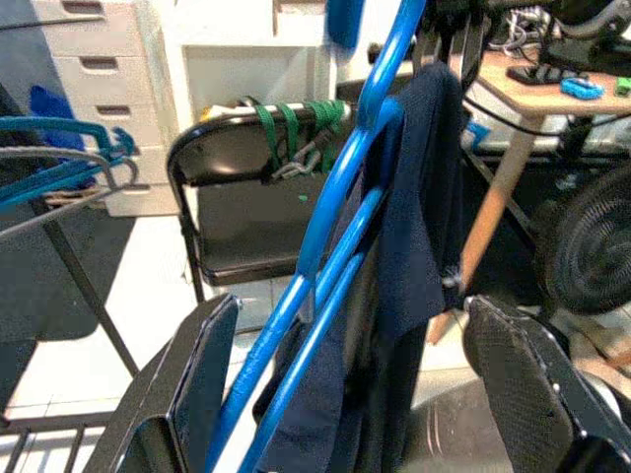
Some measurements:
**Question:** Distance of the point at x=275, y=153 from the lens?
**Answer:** 68.2 cm.

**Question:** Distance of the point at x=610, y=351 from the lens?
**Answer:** 108.6 cm.

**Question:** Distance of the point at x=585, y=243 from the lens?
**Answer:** 80.0 cm.

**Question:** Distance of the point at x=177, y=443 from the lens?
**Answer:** 6.7 cm.

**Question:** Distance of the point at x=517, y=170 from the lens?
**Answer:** 80.8 cm.

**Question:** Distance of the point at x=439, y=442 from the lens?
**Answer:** 39.7 cm.

